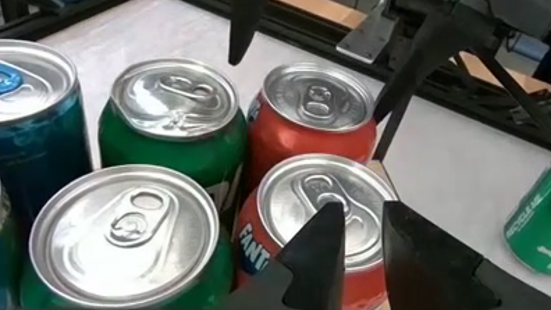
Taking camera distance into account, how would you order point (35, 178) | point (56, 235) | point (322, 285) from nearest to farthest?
1. point (322, 285)
2. point (56, 235)
3. point (35, 178)

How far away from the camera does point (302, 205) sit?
160 mm

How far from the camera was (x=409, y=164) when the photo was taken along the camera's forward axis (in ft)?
1.439

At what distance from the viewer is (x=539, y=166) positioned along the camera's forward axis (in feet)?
1.536

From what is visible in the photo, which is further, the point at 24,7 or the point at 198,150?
the point at 24,7

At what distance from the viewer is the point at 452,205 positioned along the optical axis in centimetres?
40.5

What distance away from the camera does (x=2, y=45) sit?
183 millimetres

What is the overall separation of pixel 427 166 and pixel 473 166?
0.178ft

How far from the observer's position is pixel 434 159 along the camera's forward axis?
17.69 inches

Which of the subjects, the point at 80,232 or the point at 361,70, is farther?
the point at 361,70

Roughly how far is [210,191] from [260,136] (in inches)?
1.30

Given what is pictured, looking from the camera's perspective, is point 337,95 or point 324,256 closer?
point 324,256

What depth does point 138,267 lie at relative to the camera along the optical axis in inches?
5.31

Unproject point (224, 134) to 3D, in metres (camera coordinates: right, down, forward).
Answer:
(-0.020, -0.009, 0.188)

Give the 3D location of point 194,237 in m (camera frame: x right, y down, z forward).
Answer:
(-0.025, 0.026, 0.145)

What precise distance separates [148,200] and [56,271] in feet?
0.109

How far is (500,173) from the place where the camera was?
0.448 meters

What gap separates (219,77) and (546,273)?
1.045ft

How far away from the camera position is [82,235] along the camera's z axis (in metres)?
0.140

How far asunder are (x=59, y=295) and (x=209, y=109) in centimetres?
9.0

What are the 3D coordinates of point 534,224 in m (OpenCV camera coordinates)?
(0.208, 0.056, 0.343)

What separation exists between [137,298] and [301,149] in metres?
0.093

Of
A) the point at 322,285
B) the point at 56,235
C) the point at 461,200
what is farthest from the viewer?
the point at 461,200
